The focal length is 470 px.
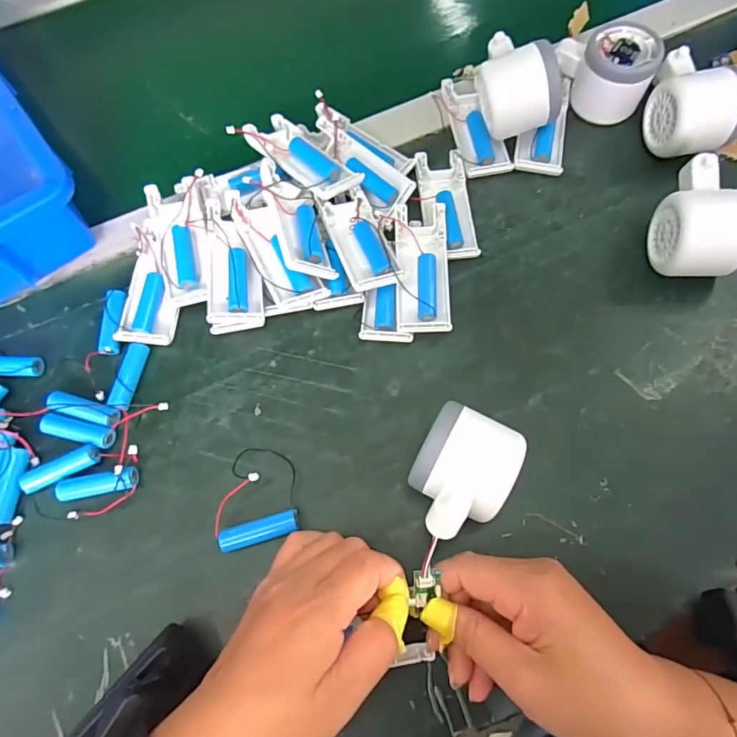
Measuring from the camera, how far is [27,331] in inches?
14.68

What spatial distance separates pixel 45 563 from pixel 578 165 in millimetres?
498

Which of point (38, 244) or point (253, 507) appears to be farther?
point (38, 244)

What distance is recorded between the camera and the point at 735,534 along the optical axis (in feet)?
0.95

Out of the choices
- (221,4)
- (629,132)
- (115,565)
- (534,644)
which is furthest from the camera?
(221,4)

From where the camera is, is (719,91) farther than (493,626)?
Yes

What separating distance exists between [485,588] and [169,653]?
17.8 centimetres

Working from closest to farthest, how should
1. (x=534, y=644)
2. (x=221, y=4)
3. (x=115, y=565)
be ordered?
(x=534, y=644), (x=115, y=565), (x=221, y=4)

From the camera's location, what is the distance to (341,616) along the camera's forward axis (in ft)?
0.75

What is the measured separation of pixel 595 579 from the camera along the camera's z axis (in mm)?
288

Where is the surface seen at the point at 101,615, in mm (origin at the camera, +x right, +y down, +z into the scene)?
(-164, 152, 294)

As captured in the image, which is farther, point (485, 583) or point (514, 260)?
point (514, 260)

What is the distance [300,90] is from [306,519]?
77.6cm

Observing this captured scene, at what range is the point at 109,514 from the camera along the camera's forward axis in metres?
0.32

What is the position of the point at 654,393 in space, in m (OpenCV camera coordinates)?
(0.201, 0.017, 0.328)

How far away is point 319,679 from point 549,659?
108mm

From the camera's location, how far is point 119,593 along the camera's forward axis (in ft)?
0.98

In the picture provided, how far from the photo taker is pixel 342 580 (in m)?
0.24

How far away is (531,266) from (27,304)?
39.9 cm

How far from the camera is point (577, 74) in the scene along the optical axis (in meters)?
0.41

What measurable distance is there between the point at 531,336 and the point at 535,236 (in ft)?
0.29

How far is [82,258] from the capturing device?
38.8 centimetres

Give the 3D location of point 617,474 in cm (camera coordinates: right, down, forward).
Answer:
(16.5, 7.0, 31.0)
